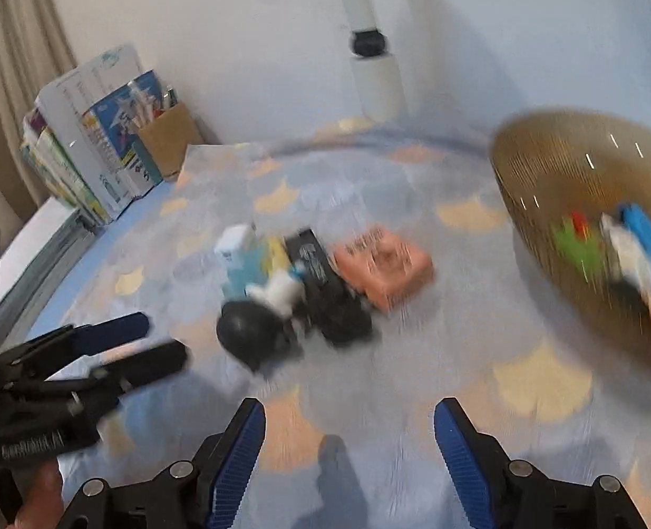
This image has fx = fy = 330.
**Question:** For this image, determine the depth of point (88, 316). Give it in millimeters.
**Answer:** 308 millimetres

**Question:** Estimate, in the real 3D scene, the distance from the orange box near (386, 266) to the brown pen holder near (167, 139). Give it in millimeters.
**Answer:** 463 millimetres

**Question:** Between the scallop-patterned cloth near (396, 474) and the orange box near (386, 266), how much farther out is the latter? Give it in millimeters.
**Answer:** 72 millimetres

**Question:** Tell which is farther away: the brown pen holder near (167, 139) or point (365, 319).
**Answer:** the brown pen holder near (167, 139)

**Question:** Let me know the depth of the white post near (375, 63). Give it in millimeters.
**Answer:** 276 millimetres

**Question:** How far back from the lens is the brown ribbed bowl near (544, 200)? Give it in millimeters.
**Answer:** 200 millimetres

